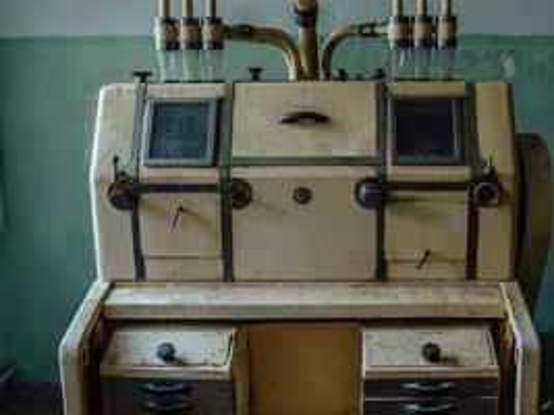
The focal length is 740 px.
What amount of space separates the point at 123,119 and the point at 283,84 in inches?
19.1

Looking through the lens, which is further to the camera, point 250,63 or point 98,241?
point 250,63

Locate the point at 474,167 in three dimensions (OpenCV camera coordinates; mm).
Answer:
(565, -115, 2100)

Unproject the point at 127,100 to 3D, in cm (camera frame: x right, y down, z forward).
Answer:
(-44, -32, 227)

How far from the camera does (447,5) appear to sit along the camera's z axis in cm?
229

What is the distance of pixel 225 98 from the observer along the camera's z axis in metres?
2.25

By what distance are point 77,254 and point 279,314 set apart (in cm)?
177

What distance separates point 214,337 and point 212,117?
0.65 meters

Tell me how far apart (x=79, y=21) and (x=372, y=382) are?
2.21m

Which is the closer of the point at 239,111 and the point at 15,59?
the point at 239,111

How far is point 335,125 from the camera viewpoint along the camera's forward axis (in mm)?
2181

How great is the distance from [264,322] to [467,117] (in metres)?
0.86

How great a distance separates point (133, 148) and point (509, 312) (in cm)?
116

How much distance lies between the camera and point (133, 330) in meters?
2.06

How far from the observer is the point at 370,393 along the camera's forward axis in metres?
1.92

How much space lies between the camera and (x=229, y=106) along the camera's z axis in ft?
7.33

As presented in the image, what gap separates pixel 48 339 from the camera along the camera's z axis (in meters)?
3.63

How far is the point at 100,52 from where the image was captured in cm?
335

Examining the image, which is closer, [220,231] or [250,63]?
[220,231]

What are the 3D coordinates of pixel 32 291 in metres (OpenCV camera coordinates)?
(-1.15, 0.40, 3.59)

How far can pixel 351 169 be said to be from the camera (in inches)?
83.0
